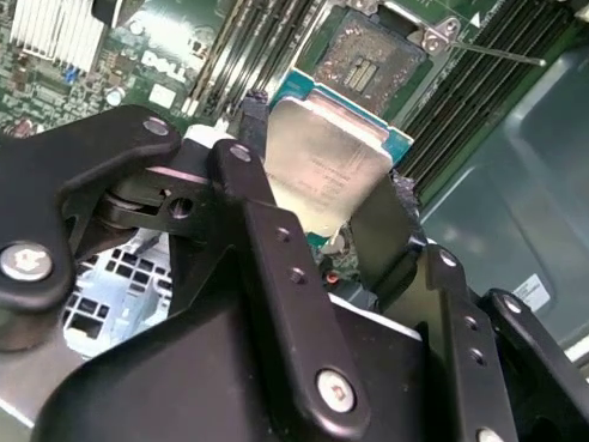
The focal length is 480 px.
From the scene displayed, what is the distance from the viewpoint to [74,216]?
0.084 m

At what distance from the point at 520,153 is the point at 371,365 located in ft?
0.737

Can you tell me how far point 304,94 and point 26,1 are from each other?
19.1 centimetres

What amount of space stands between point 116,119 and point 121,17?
11.8 cm

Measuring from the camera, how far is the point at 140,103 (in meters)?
0.280

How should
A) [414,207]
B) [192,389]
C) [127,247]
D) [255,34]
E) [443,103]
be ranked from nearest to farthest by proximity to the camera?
[192,389] < [414,207] < [255,34] < [443,103] < [127,247]

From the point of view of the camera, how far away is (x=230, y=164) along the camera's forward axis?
4.01 inches

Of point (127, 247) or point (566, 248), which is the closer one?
point (566, 248)

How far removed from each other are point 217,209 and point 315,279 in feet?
0.095

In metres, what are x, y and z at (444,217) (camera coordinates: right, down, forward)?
(0.095, -0.002, 0.305)

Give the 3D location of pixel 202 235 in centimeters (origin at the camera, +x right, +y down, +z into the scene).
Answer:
(-2.1, 0.3, 10.9)

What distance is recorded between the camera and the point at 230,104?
0.275 meters

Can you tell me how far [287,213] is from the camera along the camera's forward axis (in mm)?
93

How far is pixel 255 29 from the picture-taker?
0.818 feet

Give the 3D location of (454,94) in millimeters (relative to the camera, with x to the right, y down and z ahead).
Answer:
(93, -74, 273)

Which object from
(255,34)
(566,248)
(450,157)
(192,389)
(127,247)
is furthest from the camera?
(127,247)

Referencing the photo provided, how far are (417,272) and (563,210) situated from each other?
142mm

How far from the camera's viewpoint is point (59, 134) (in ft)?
0.274

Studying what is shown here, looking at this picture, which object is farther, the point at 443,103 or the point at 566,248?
the point at 443,103

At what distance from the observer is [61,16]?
0.241 metres

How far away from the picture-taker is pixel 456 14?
24.7 centimetres

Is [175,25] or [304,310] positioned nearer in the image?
[304,310]

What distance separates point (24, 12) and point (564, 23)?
0.285 m
